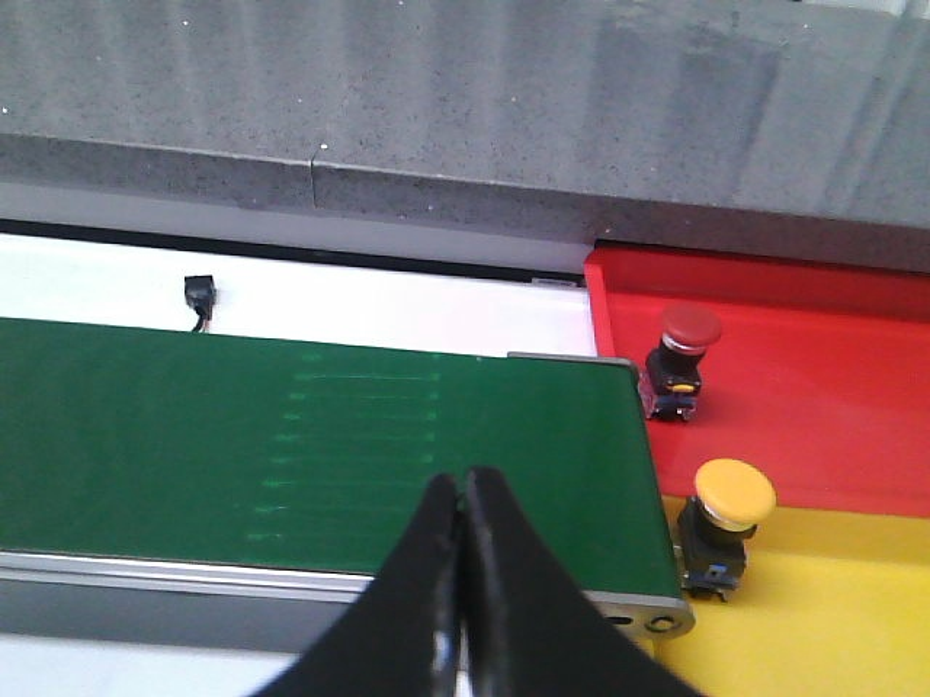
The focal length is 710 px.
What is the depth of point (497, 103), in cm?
64.8
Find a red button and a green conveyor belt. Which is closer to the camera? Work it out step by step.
Red button: at (692, 325), depth: about 44.7 cm
Green conveyor belt: at (153, 443), depth: about 35.5 cm
Comparison: 35.5 < 44.7
Closer to the camera: green conveyor belt
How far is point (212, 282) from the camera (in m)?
0.556
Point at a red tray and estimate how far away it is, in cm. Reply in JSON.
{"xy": [815, 395], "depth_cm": 51.6}
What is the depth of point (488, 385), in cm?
40.3
